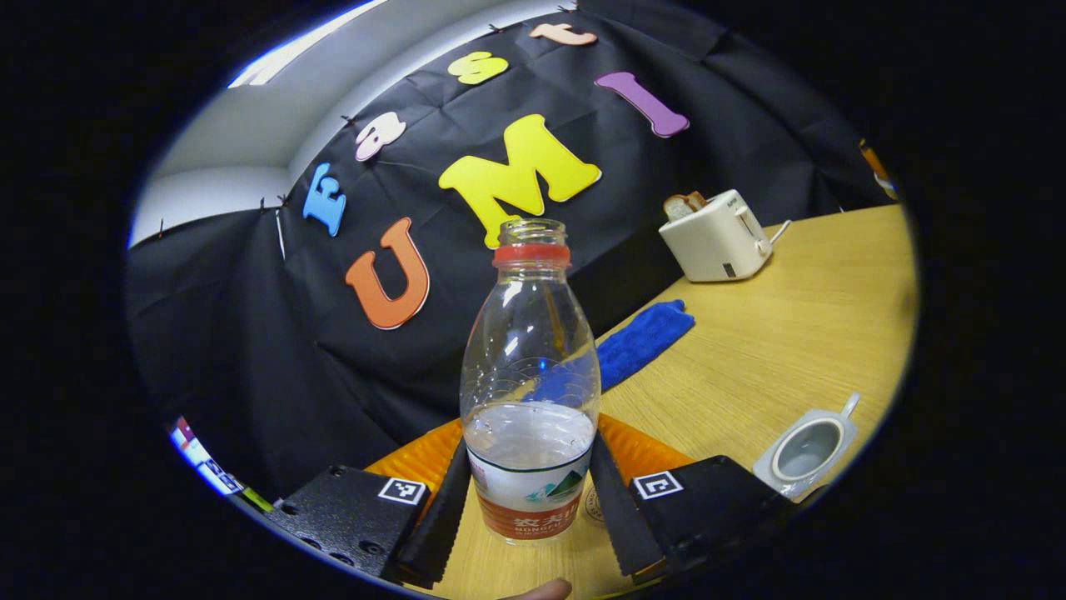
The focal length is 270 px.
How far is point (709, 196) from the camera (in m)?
0.530
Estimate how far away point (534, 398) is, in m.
0.089
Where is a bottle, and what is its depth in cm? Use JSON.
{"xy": [530, 363], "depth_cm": 8.9}
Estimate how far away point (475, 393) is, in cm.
9.3
